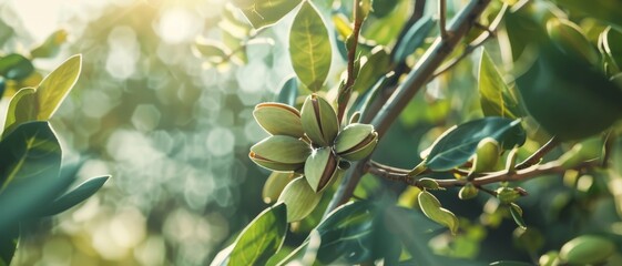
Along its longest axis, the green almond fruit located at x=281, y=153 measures 3.3cm.
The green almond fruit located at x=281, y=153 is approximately 1.8cm in width.
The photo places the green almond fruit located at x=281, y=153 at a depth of 54.7cm.
